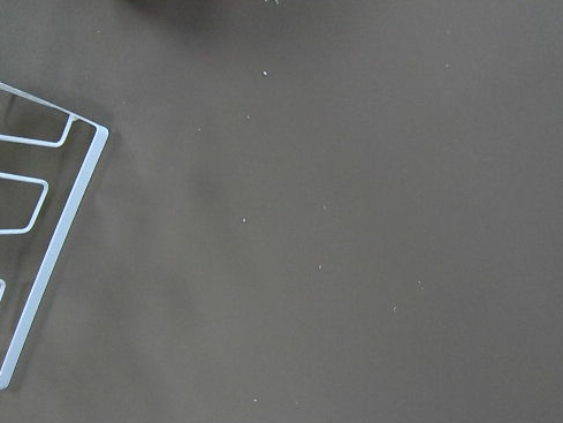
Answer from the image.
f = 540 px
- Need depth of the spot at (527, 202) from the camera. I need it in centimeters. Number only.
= 34.7
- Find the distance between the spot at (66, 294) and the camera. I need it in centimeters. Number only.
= 42.3
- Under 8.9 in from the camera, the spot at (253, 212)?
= nope
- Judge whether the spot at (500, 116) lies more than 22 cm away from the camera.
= yep
